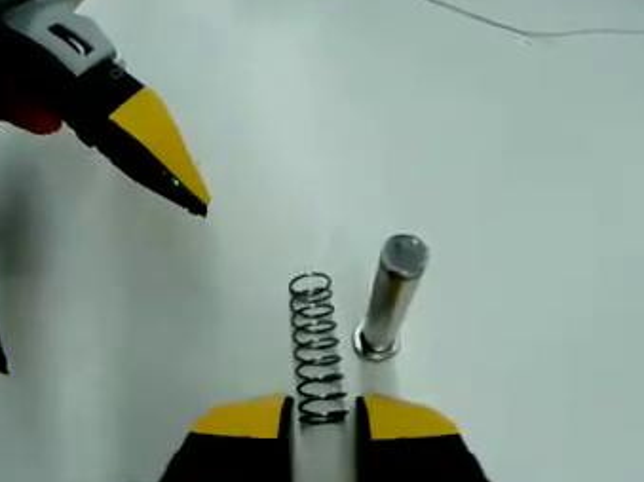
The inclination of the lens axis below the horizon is 55°.
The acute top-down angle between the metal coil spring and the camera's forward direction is 6°.
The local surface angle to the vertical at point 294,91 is 90°.
